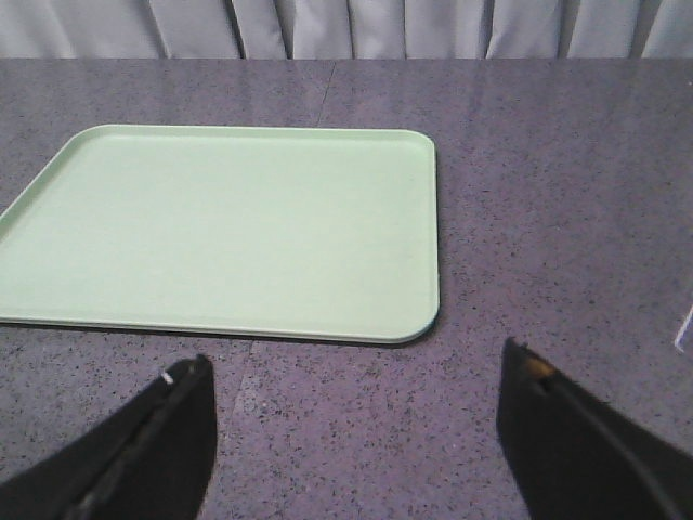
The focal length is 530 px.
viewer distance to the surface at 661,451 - 74 millimeters
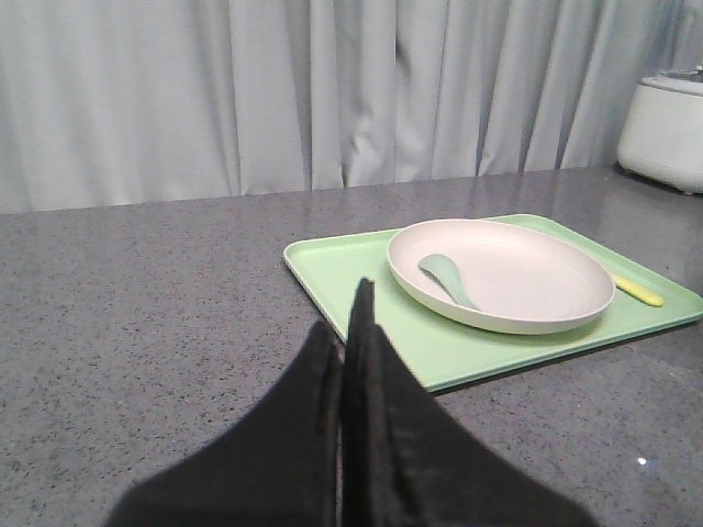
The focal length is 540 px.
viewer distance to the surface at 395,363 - 98 millimeters
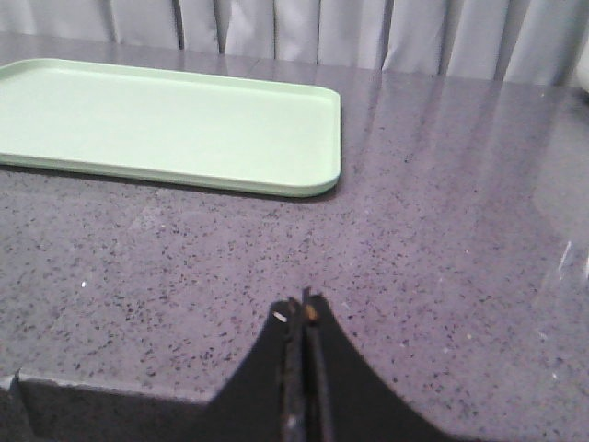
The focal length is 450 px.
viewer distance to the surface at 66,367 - 186 millimeters
